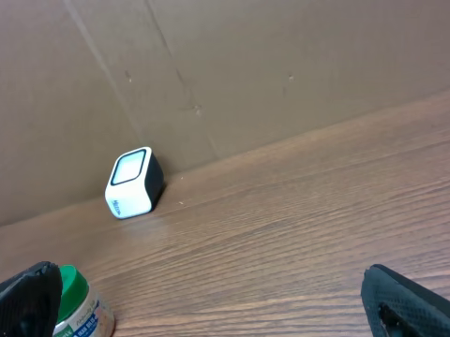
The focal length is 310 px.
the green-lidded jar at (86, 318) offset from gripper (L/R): left by 0.14 m
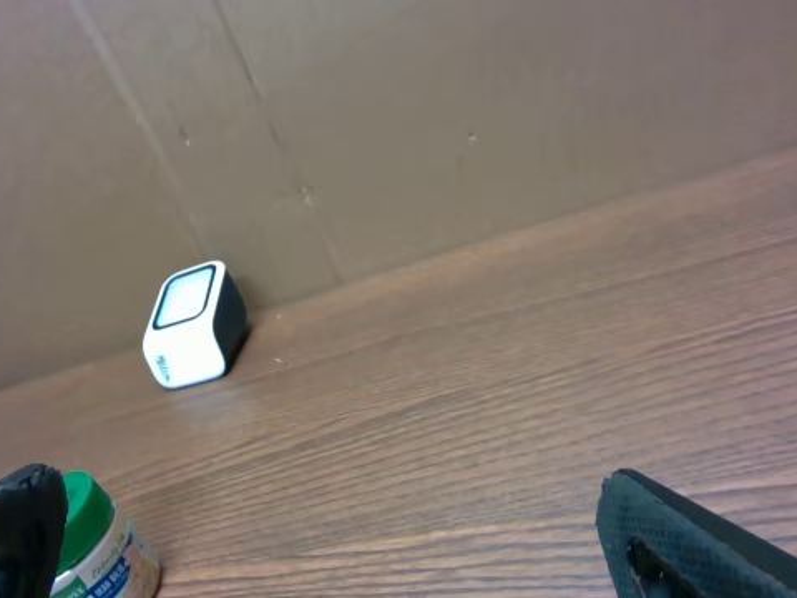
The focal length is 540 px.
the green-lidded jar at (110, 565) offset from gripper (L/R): left by 0.14 m
